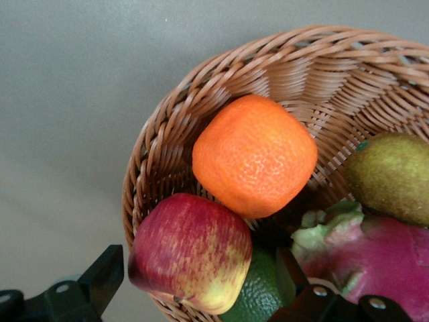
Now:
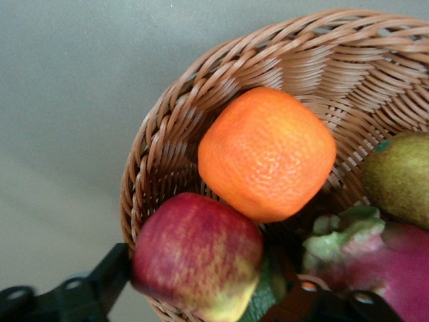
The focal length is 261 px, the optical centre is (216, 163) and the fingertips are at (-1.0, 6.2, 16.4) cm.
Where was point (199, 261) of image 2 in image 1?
[194, 250]
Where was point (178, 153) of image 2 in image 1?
[175, 157]
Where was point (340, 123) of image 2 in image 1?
[324, 125]
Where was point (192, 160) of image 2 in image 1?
[188, 163]
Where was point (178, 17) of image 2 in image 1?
[173, 30]
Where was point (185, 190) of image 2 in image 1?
[182, 190]
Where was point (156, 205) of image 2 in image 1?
[155, 205]
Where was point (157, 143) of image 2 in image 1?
[156, 148]
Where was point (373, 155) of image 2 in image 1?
[354, 155]
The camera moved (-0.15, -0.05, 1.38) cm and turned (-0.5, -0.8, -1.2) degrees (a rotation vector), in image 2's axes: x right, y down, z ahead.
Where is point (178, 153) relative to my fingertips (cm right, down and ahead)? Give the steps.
Match in image 1: (175, 157)
Lens distortion: small
With the camera's turn undone = (175, 157) rotated by (0.5, 0.8, 1.2) degrees = (179, 154)
Parallax in x = 179 - 178 = 1 px, too small to triangulate
Estimated depth ≈ 16.4 cm
Right of the camera = (x - centre x) · depth / focal length = (178 - 216) · 16.4 / 261 = -2.4 cm
Down from the camera = (y - centre y) · depth / focal length = (153 - 163) · 16.4 / 261 = -0.6 cm
Offset = (right, down, depth) - fingertips = (-2.4, -0.6, 16.4) - (-1.0, 6.2, 16.4) = (-1.4, -6.8, 0.0) cm
Is that point where the fingertips would close? no
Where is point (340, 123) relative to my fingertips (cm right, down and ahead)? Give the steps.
Match in image 1: (324, 125)
Lens distortion: small
With the camera's turn undone = (324, 125) rotated by (0.5, 0.8, 1.2) degrees = (329, 125)
Parallax in x = 329 - 340 = -11 px
Pixels from centre = 329 - 216 = 113 px
Depth = (focal length · move right - pixels from centre · move ahead) / parallax = (261 · (-0.15) - 113 · 1.38) / (-11) = (-39.15 - 155.94) / (-11) = -195.09 / (-11) = 17.7 cm
Right of the camera = (x - centre x) · depth / focal length = (340 - 216) · 17.7 / 261 = 8.4 cm
Down from the camera = (y - centre y) · depth / focal length = (123 - 163) · 17.7 / 261 = -2.7 cm
Offset = (right, down, depth) - fingertips = (8.4, -2.7, 17.7) - (-1.0, 6.2, 16.4) = (9.4, -8.9, 1.3) cm
Is that point where the fingertips would close? no
